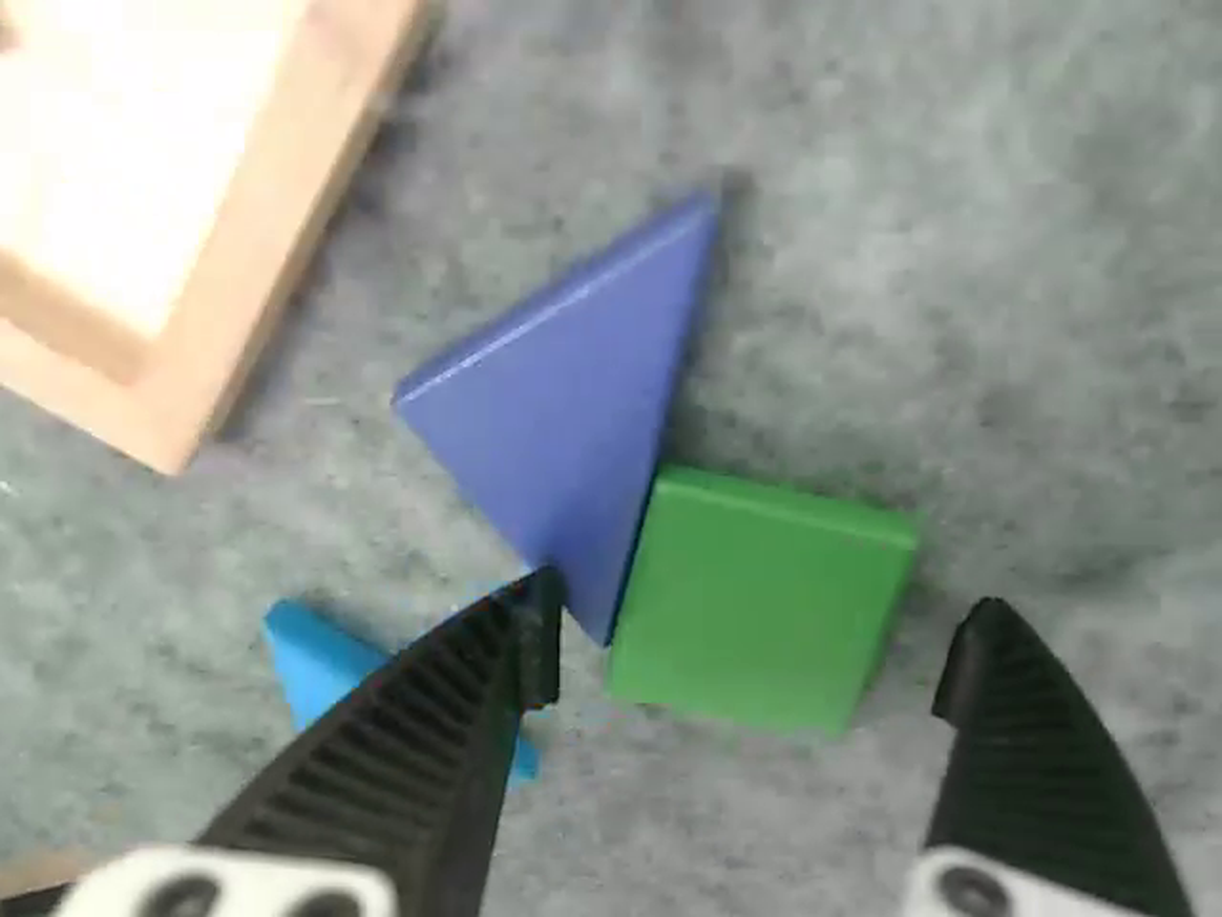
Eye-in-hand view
### If you flipped this picture across its vertical axis, on which side of the green square would the purple triangle be: right or left?
right

### After the green square and the purple triangle trade places, the purple triangle ends up on which side of where it started in the image, left or right?
right

### A scanner reads this picture one horizontal line at a time, beginning with the top line. Which of the purple triangle or the green square does it reach first?
the purple triangle

### Trimming the image from the bottom edge upward, which of the green square or the purple triangle stays visible longer?
the purple triangle

